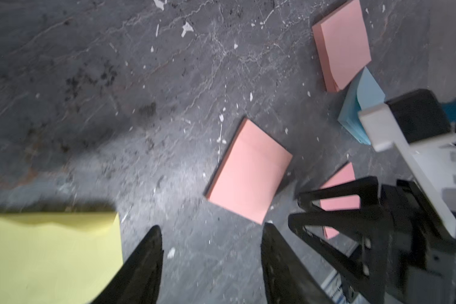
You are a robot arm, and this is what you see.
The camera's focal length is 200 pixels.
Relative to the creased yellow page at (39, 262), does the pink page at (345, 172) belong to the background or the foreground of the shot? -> The background.
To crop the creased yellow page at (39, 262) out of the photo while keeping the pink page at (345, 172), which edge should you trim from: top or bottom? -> Bottom.
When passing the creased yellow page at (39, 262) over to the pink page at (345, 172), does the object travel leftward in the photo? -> No.
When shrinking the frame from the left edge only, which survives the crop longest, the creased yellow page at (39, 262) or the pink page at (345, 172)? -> The pink page.
